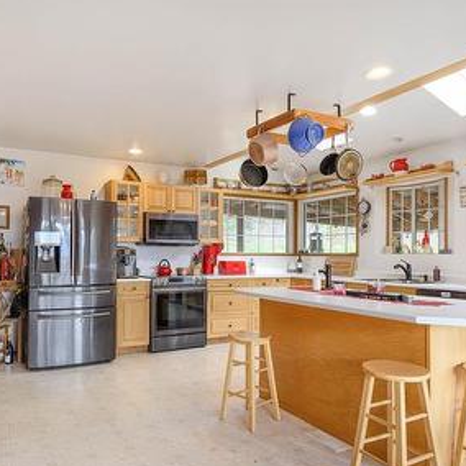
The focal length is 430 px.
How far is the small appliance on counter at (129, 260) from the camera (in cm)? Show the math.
Edge pixels: (127, 245), (127, 278)
Physical size: about 40.5 cm
Apparent size = 278 - 245 = 33 px
Distance from the camera = focal length * physical size / apparent size = 430 * 40.5 / 33 = 527.7 cm
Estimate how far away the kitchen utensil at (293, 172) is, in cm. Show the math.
Edge pixels: (282, 173), (307, 174)
Physical size: about 19.6 cm
Apparent size = sqrt((307 - 282)^2 + (174 - 173)^2) = 25 px
Distance from the camera = focal length * physical size / apparent size = 430 * 19.6 / 25 = 337.1 cm
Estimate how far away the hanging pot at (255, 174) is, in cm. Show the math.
Edge pixels: (239, 172), (268, 172)
Physical size: about 23.2 cm
Apparent size = 268 - 239 = 29 px
Distance from the camera = focal length * physical size / apparent size = 430 * 23.2 / 29 = 344.0 cm
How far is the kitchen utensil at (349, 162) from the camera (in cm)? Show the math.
Edge pixels: (349, 147), (349, 181)
Physical size: about 24.2 cm
Apparent size = 181 - 147 = 34 px
Distance from the camera = focal length * physical size / apparent size = 430 * 24.2 / 34 = 306.1 cm
